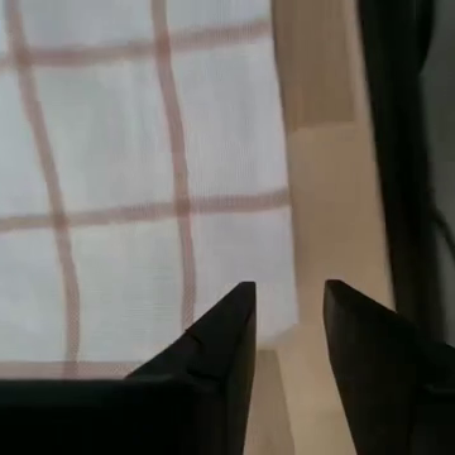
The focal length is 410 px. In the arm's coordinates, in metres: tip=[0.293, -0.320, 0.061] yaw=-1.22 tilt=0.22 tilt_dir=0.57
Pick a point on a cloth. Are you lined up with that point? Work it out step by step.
Cloth: at (70, 201)
Where the gripper would land: (289, 255)
Error right in the image ≈ -0.095 m
Error up in the image ≈ 0.024 m
Image right, in the arm's axes = (cos(yaw), sin(yaw)) = (cos(-1.22), sin(-1.22)) = (0.344, -0.939)
Image up, in the arm's axes = (-sin(yaw), cos(yaw)) = (0.939, 0.344)
Move = error right × image right + error up × image up = -0.095 × (0.344, -0.939) + 0.024 × (0.939, 0.344) = (-0.010, 0.097) m
Target = tip + move = (0.293, -0.320) + (-0.010, 0.097) = (0.283, -0.223) m
Distance to move = √((-0.010)² + 0.097²) = 0.098 m
Lined up (within 0.02 m)? 0.098 ≥ 0.02, so no
